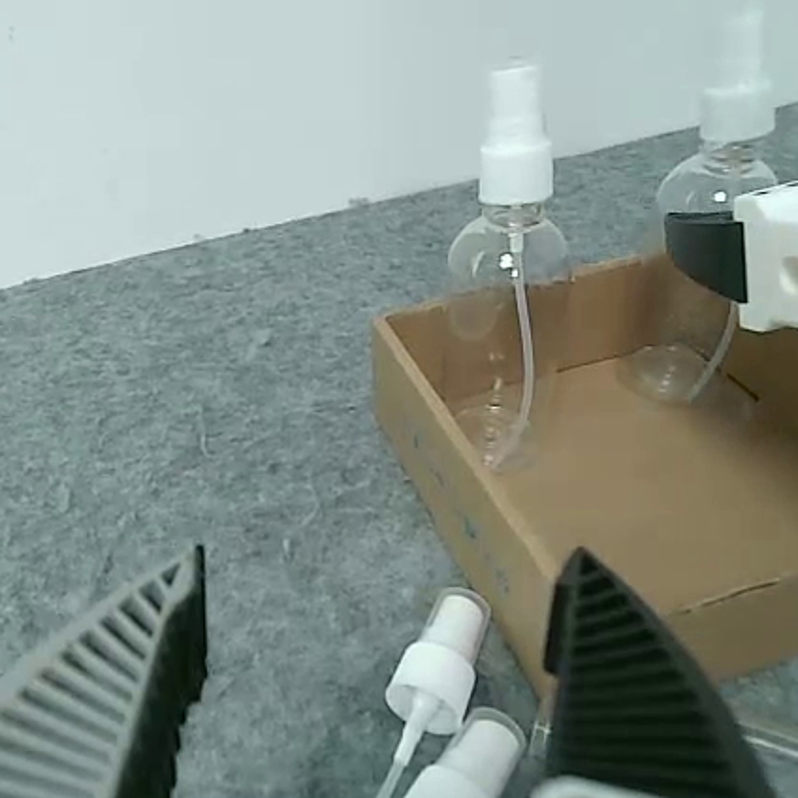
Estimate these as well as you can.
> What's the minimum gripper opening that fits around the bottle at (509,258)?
3.9cm
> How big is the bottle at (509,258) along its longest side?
13.4cm
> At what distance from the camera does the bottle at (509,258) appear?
27.0cm
